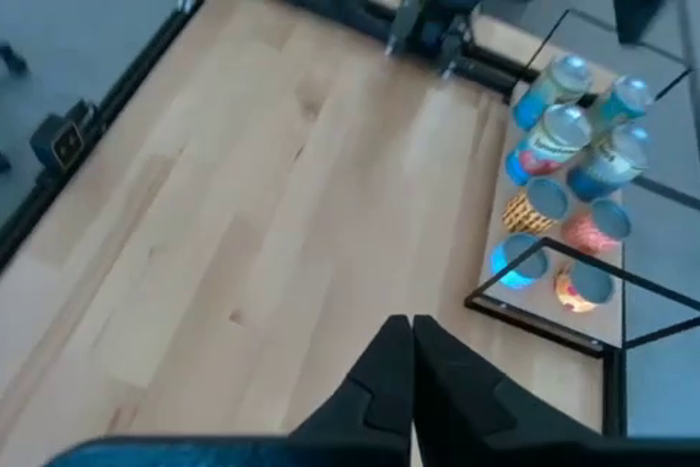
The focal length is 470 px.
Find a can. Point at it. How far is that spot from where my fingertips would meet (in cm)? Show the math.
Where the fingertips would meet: at (399, 338), depth ≈ 10.9 cm
Can: at (557, 138), depth ≈ 58.9 cm
Forward = object depth - fingertip depth = 58.9 - 10.9 = 48.0 cm
Right of the fingertips ≈ 24.6 cm
Down from the fingertips ≈ -16.9 cm
Total distance = √(forward² + right² + down²) = √(48.0² + 24.6² + (-16.9)²) = 56.5 cm
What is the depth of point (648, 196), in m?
2.126
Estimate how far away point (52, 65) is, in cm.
155.9
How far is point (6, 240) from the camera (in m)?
0.502
